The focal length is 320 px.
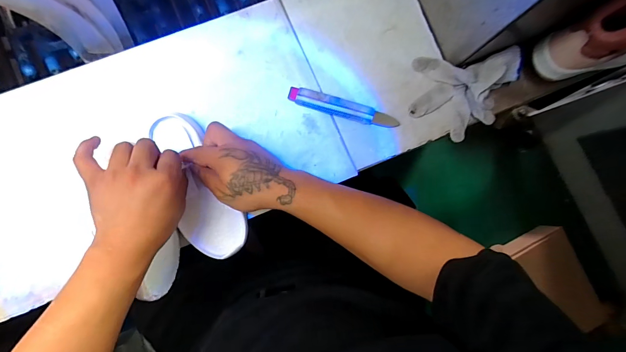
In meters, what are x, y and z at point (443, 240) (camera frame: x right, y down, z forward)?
(0.142, 0.070, 0.352)

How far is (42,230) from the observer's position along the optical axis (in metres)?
0.461

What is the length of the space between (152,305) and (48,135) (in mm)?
329

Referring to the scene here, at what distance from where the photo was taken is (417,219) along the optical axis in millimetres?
376

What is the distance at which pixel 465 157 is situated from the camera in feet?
4.263

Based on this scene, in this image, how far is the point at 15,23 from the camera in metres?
0.504

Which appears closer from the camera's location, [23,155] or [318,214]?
[318,214]

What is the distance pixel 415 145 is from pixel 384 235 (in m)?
0.191

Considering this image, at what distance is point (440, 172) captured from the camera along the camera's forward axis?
1353 mm

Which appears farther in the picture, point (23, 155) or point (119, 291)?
point (23, 155)

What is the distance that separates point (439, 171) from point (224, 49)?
110.9 cm

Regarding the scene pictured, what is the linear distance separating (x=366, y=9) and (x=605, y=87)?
0.827m

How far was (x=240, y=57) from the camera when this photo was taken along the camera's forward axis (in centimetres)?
48.0

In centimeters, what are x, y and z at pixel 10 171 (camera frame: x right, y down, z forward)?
(-42.6, -0.6, 45.6)

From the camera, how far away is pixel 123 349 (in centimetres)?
95.7

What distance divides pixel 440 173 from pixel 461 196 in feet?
0.403

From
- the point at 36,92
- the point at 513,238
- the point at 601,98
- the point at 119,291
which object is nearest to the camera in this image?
the point at 119,291

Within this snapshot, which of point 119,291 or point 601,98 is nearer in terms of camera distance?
point 119,291

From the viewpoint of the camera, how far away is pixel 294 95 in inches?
18.54

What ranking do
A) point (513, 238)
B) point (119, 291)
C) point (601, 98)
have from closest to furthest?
point (119, 291) < point (601, 98) < point (513, 238)

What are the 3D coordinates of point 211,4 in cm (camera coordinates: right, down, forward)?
(-16.4, -27.8, 52.4)

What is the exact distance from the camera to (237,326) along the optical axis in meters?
0.341

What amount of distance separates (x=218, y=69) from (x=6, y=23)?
0.348 m
